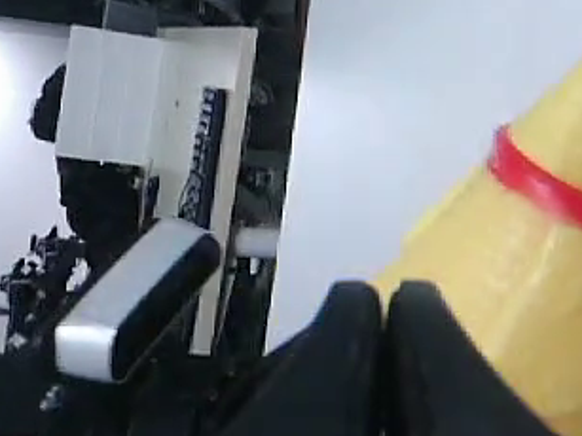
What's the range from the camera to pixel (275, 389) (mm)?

90 millimeters

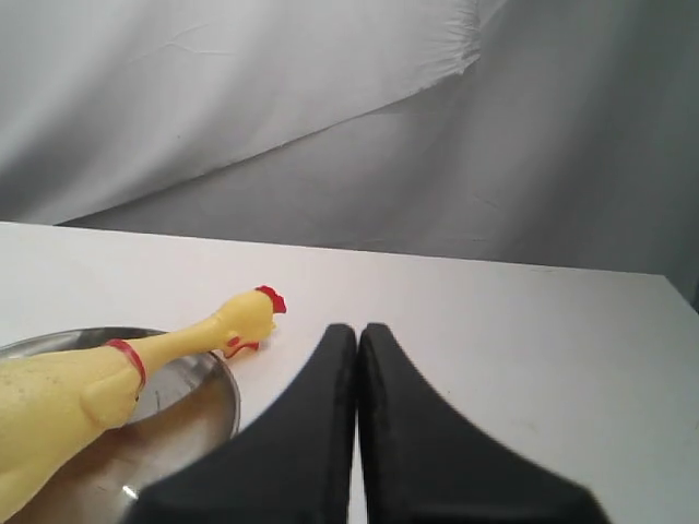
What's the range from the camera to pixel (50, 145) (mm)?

966 millimeters

